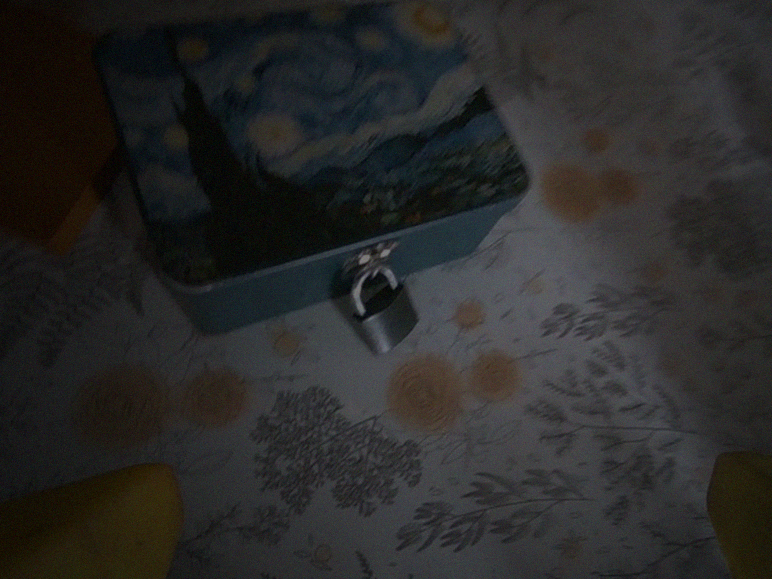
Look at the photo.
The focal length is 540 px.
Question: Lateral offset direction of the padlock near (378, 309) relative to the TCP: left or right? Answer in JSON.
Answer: {"value": "left"}

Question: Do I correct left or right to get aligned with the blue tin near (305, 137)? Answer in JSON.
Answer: {"value": "left"}

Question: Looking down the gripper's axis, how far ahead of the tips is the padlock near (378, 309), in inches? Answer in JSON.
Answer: {"value_in": 6.7}

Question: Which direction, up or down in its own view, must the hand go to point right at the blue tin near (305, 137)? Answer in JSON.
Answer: {"value": "up"}

